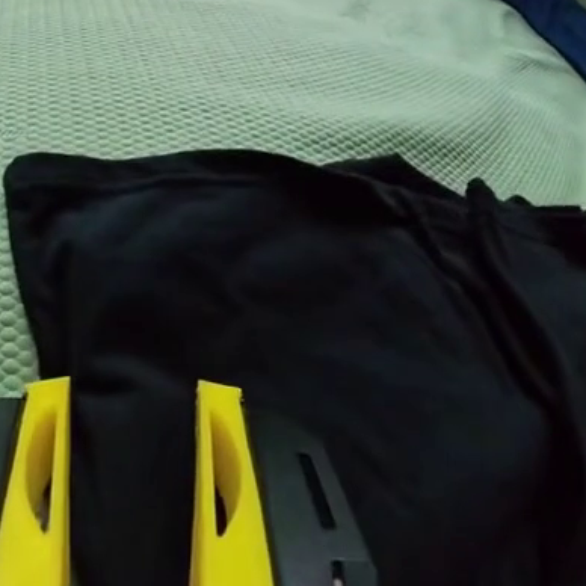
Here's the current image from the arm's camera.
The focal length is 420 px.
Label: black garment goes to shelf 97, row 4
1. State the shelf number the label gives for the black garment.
Shelf 97
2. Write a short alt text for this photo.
A yellow and black gripper reaches over black cloth lying on a textured pale green bedspread.
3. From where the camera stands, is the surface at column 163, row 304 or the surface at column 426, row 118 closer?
The surface at column 163, row 304.
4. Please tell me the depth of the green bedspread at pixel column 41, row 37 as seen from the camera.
24.3 cm.
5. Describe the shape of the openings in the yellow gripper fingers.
Elongated and rounded, roughly oval
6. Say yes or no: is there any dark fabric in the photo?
Yes, there is.
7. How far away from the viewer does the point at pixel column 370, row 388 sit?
18.3 cm.
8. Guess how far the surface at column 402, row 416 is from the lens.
18.3 cm.
